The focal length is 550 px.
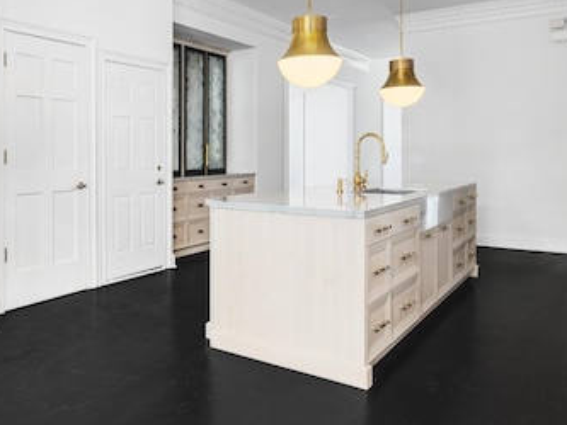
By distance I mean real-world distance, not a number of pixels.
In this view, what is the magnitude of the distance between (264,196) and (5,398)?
182cm

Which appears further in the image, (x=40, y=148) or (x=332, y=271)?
(x=40, y=148)

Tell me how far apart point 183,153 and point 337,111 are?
4537 millimetres

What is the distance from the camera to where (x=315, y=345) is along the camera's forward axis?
9.95 feet

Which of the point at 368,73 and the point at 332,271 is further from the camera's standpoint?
the point at 368,73

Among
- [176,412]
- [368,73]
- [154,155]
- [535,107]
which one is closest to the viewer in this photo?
[176,412]

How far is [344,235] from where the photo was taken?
9.52ft

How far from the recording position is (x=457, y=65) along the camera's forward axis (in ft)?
23.7

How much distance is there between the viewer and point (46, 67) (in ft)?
12.8

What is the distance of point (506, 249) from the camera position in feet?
23.2

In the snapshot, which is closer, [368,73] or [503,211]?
[503,211]

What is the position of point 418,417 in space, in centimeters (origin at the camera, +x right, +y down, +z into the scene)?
(55, 87, 267)

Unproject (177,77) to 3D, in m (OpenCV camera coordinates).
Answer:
(-1.21, -1.56, 6.18)

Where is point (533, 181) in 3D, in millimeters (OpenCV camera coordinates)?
(2802, -401, 7013)

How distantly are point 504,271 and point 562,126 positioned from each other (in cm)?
209

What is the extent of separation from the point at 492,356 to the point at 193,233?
3.42 metres

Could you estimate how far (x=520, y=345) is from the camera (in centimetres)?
369

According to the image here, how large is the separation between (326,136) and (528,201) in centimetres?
366

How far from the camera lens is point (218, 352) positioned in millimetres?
3263

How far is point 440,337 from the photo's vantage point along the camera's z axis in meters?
3.74

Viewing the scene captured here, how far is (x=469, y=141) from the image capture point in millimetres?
7274

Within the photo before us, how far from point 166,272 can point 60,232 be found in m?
1.31

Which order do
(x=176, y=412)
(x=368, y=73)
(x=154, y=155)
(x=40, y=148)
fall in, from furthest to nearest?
(x=368, y=73) > (x=154, y=155) > (x=40, y=148) > (x=176, y=412)
